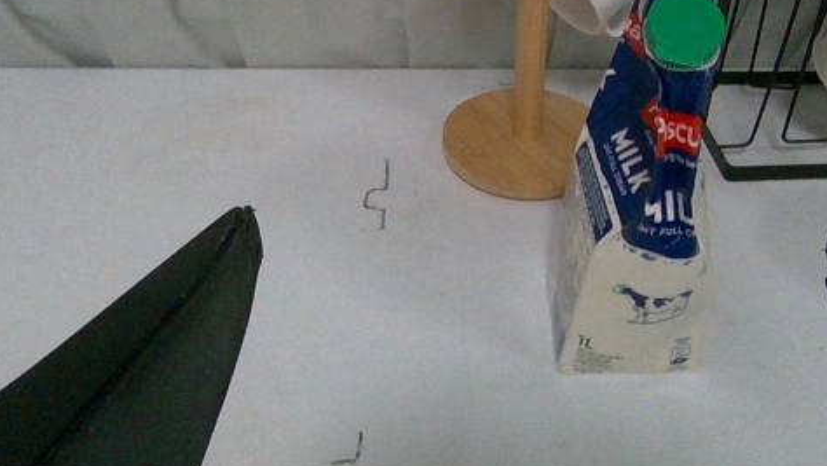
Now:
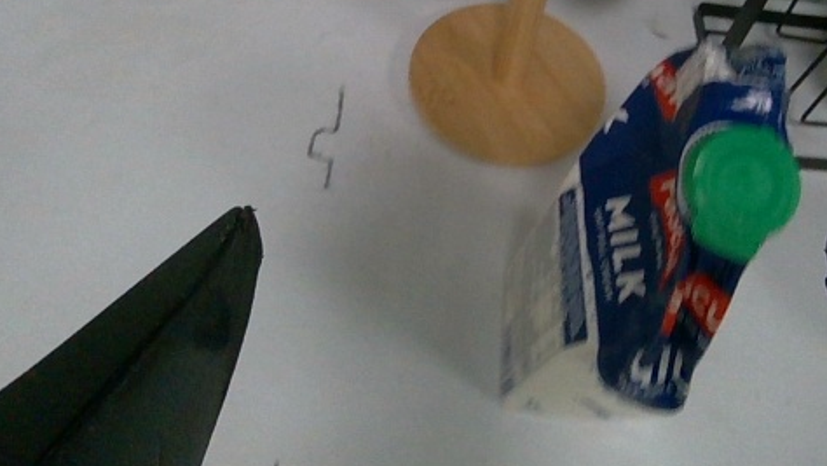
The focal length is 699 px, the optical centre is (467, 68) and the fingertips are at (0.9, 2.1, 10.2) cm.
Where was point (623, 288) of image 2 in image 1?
[634, 184]
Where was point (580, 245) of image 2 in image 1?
[596, 172]
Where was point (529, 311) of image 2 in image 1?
[567, 257]
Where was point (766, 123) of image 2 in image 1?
out of view
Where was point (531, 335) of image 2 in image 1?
[571, 272]
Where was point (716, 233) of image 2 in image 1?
[673, 53]
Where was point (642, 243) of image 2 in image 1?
[643, 152]
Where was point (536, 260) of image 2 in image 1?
[567, 218]
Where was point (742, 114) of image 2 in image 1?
out of view
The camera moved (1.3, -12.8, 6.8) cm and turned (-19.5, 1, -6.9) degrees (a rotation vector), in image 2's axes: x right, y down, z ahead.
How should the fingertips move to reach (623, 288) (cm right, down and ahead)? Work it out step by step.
Match in image 1: (634, 184)
Lens distortion: small
With the camera's turn undone = (634, 184) rotated by (19.5, -1, 6.9) degrees = (620, -37)
Shift in y = -37 − 288 = -325 px
Pixels from centre = -37 − 68 = -105 px
Depth = (focal length × move down − pixels from centre × move ahead) ÷ shift = (699 × (-12.8) − (-105) × 6.8) ÷ (-325) = (-8947.2 − (-714)) ÷ (-325) = -8233.2 ÷ (-325) = 25.3 cm
Right of the camera = (x − centre x) × depth ÷ focal length = (623 − 467) × 25.3 ÷ 699 = 5.6 cm
Down from the camera = (y − centre y) × depth ÷ focal length = (288 − 68) × 25.3 ÷ 699 = 8.0 cm
Offset = (right, down, depth) − fingertips = (5.6, 8.0, 25.3) − (0.9, 2.1, 10.2) = (4.7, 5.9, 15.1) cm
Would the fingertips close on that exact spot? no
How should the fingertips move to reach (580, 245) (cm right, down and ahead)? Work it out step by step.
Match in image 1: (596, 172)
Lens distortion: small
With the camera's turn undone = (596, 172) rotated by (19.5, -1, 6.9) degrees = (585, -54)
Shift in y = -54 − 245 = -299 px
Pixels from centre = -54 − 68 = -122 px
Depth = (focal length × move down − pixels from centre × move ahead) ÷ shift = (699 × (-12.8) − (-122) × 6.8) ÷ (-299) = (-8947.2 − (-829.6)) ÷ (-299) = -8117.6 ÷ (-299) = 27.1 cm
Right of the camera = (x − centre x) × depth ÷ focal length = (580 − 467) × 27.1 ÷ 699 = 4.4 cm
Down from the camera = (y − centre y) × depth ÷ focal length = (245 − 68) × 27.1 ÷ 699 = 6.9 cm
Offset = (right, down, depth) − fingertips = (4.4, 6.9, 27.1) − (0.9, 2.1, 10.2) = (3.5, 4.8, 16.9) cm
Would the fingertips close on that exact spot? no
